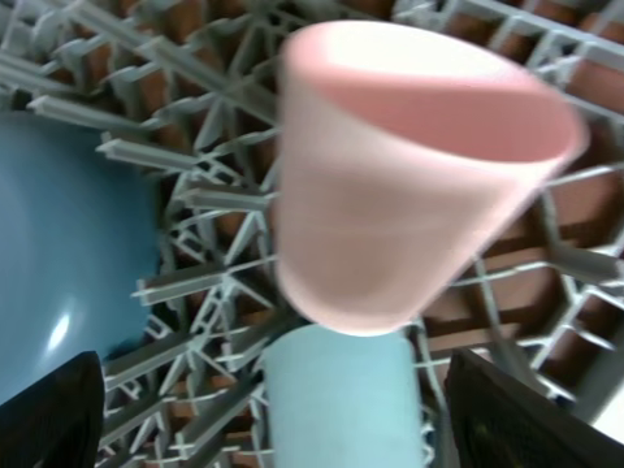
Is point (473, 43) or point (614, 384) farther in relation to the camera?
point (473, 43)

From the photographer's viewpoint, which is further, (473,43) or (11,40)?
(11,40)

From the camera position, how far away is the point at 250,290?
10.30 inches

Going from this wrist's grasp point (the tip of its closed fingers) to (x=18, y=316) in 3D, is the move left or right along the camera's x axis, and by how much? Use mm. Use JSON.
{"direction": "left", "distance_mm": 142}

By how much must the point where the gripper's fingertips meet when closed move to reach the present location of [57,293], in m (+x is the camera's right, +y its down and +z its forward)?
(-0.119, -0.005, 0.105)

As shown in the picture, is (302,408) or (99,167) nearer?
(302,408)

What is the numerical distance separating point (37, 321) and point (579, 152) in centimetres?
28.6

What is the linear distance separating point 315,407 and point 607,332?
0.152 meters

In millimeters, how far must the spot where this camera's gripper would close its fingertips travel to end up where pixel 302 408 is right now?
92

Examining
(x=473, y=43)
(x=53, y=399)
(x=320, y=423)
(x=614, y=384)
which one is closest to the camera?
(x=53, y=399)

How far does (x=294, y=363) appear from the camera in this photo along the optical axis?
189 millimetres

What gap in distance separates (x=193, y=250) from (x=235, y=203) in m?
0.063

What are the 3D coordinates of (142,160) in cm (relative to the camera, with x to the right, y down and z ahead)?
(-9.1, -3.9, 22.0)

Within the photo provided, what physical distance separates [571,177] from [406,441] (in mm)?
149

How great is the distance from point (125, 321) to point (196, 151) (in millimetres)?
115

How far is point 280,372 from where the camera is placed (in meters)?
0.194

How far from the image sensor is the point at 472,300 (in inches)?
9.39

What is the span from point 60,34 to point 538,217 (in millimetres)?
346

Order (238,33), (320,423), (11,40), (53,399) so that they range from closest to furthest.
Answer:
(53,399) < (320,423) < (238,33) < (11,40)

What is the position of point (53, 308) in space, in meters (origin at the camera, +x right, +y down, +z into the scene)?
(-0.129, 0.037, 0.200)

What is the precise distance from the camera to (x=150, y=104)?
0.287m

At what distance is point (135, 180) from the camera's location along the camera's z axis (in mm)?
239

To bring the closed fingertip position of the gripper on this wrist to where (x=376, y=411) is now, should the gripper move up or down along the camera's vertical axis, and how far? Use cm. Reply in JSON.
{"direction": "down", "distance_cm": 3.7}

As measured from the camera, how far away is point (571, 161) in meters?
0.221

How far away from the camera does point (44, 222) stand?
201mm

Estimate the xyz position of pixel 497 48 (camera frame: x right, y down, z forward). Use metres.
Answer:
(0.094, -0.095, 0.221)

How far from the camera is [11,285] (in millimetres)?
204
